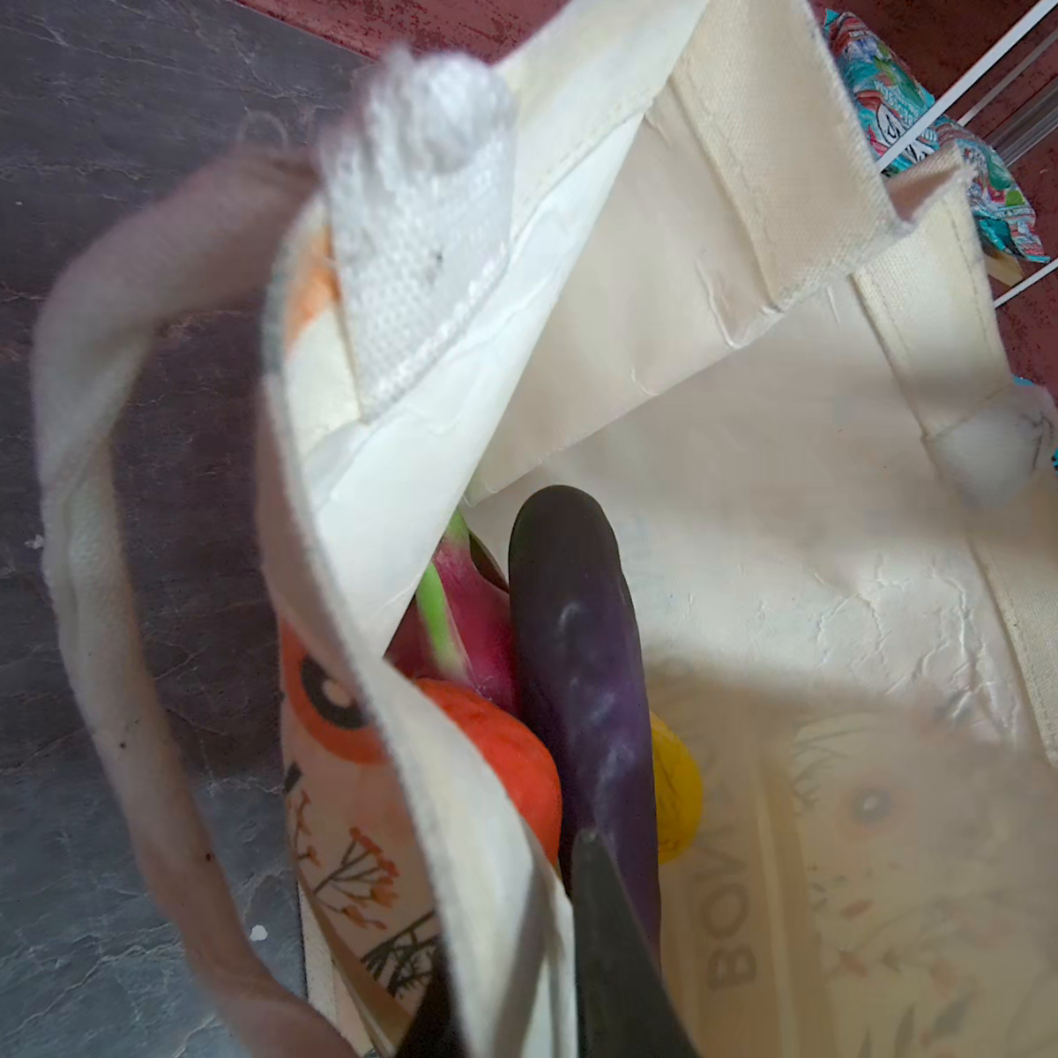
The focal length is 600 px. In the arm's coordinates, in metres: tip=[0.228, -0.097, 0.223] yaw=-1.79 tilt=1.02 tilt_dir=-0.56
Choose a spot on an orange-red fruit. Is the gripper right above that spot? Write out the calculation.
Orange-red fruit: at (525, 769)
Where the gripper would land: (302, 856)
Offset right in the image ≈ 0.037 m
Offset up in the image ≈ 0.023 m
Image right, in the arm's axes = (cos(yaw), sin(yaw)) = (cos(-1.79), sin(-1.79)) = (-0.217, -0.976)
Image up, in the arm's axes = (-sin(yaw), cos(yaw)) = (0.976, -0.217)
Move = offset right × image right + offset up × image up = 0.037 × (-0.217, -0.976) + 0.023 × (0.976, -0.217) = (0.014, -0.041) m
Target = tip + move = (0.228, -0.097) + (0.014, -0.041) = (0.242, -0.138) m
Length of the move = √(0.014² + (-0.041)²) = 0.043 m
Lined up (within 0.02 m)? 0.043 ≥ 0.02, so no
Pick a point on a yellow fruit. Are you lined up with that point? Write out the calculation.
Yellow fruit: at (678, 787)
Where the gripper would land: (302, 856)
Offset right in the image ≈ 0.129 m
Offset up in the image ≈ 0.024 m
Image right, in the arm's axes = (cos(yaw), sin(yaw)) = (cos(-1.79), sin(-1.79)) = (-0.217, -0.976)
Image up, in the arm's axes = (-sin(yaw), cos(yaw)) = (0.976, -0.217)
Move = offset right × image right + offset up × image up = 0.129 × (-0.217, -0.976) + 0.024 × (0.976, -0.217) = (-0.005, -0.131) m
Target = tip + move = (0.228, -0.097) + (-0.005, -0.131) = (0.223, -0.228) m
Length of the move = √((-0.005)² + (-0.131)²) = 0.131 m
Lined up (within 0.02 m)? 0.131 ≥ 0.02, so no
